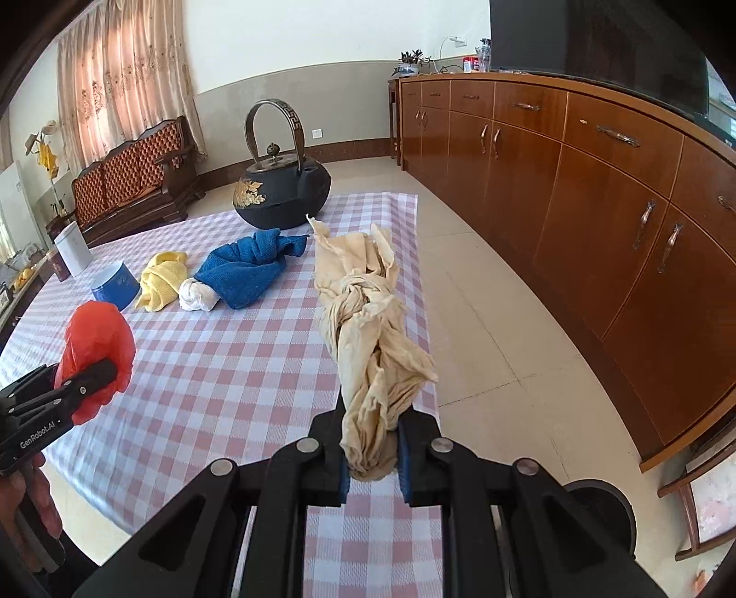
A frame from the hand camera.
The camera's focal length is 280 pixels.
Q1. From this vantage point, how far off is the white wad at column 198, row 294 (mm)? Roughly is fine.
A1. 241

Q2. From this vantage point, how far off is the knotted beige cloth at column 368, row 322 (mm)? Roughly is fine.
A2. 102

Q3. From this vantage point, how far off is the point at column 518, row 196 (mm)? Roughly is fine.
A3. 862

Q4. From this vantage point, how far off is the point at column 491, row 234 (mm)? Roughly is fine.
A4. 1112

